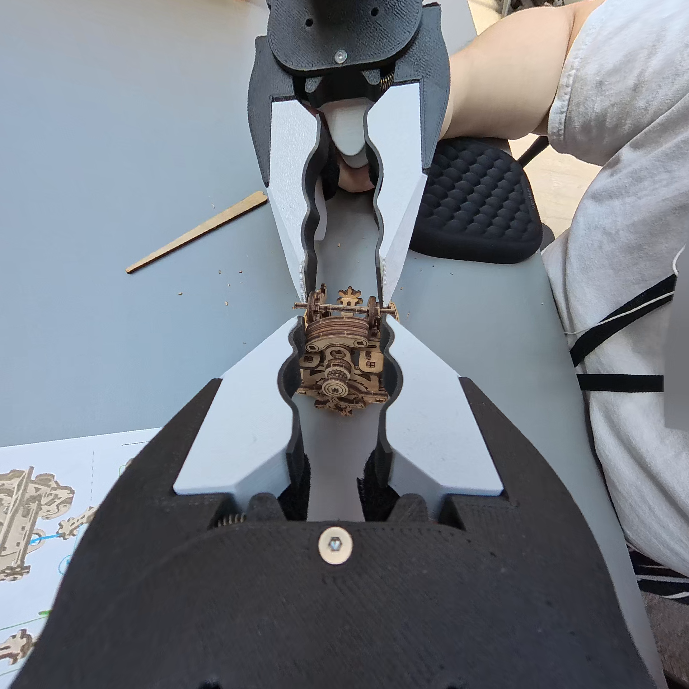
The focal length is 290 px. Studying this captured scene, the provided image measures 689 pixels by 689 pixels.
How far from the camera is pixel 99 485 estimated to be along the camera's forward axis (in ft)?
0.464

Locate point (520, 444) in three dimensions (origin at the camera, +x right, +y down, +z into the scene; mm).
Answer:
(44, 25, 72)

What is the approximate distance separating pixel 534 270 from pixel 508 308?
2.53 inches

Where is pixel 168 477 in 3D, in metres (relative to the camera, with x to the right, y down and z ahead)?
(-0.040, 0.030, 0.065)

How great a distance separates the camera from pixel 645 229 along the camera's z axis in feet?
0.761

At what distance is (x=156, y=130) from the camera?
0.643ft

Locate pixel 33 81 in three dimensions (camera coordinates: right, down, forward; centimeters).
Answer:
(-19.0, -16.1, 17.7)

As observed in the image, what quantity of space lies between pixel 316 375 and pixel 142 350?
100mm

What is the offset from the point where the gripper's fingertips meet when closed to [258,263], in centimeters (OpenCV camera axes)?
(-5.9, -4.1, 4.5)

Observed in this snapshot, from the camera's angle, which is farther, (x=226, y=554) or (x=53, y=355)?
(x=53, y=355)

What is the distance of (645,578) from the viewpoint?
45.9cm

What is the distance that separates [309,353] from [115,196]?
0.522ft

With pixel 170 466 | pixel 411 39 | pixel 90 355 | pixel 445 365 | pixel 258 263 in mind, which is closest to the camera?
pixel 170 466

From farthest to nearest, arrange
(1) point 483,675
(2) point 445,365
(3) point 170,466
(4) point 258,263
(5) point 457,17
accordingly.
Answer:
(5) point 457,17 → (4) point 258,263 → (2) point 445,365 → (3) point 170,466 → (1) point 483,675

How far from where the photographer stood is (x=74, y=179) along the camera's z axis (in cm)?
17.1

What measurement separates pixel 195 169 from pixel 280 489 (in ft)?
0.716

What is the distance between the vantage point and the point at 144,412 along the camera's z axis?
6.11 inches

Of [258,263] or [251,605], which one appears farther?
[258,263]

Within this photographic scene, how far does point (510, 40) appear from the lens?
10.03 inches

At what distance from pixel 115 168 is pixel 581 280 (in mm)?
379

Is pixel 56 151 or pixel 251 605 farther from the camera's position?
pixel 56 151

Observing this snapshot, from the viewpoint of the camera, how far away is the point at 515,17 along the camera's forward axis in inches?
10.40

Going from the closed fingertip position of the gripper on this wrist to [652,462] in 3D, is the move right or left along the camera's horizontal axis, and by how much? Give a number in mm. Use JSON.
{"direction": "right", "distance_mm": 225}

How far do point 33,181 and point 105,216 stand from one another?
0.038 meters

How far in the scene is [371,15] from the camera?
0.131 m

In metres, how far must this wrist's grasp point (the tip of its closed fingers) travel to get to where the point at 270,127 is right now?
0.101

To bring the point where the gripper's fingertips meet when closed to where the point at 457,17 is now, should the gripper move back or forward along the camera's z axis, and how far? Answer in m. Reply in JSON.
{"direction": "forward", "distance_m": 0.213}
